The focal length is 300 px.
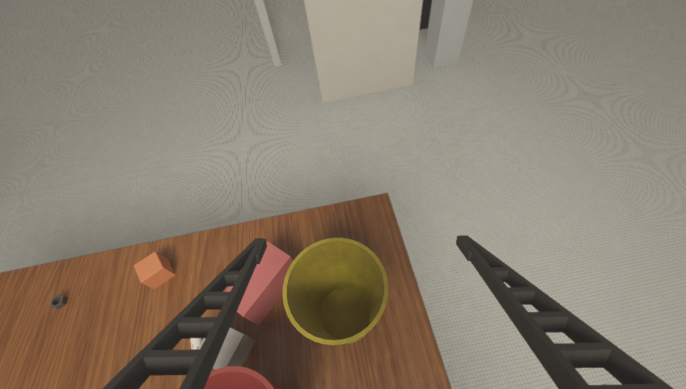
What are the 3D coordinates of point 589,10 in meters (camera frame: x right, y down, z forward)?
(1.429, -1.067, 1.756)

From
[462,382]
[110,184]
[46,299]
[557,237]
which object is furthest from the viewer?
[110,184]

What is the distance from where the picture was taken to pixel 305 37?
1.870m

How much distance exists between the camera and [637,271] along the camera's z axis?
0.947m

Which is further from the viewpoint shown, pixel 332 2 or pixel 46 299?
pixel 332 2

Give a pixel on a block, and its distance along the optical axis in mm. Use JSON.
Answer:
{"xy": [264, 284], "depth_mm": 281}

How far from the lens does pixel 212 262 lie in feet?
1.131

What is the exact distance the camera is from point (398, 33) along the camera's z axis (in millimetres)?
1292

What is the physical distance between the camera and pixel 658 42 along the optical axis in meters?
1.542

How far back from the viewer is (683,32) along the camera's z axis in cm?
156.6

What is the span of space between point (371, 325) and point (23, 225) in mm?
1722

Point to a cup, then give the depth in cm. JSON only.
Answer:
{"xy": [335, 291], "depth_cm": 31.1}

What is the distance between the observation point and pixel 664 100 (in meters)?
1.326

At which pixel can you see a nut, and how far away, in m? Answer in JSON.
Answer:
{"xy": [57, 300], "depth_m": 0.334}

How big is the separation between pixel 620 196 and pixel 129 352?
1456 mm

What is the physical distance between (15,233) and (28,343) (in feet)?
4.538

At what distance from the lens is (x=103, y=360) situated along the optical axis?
0.298 m

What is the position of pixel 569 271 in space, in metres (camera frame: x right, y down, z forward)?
(0.724, 0.246, 0.965)

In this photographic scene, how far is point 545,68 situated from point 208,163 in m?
1.697

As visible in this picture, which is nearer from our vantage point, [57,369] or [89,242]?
[57,369]
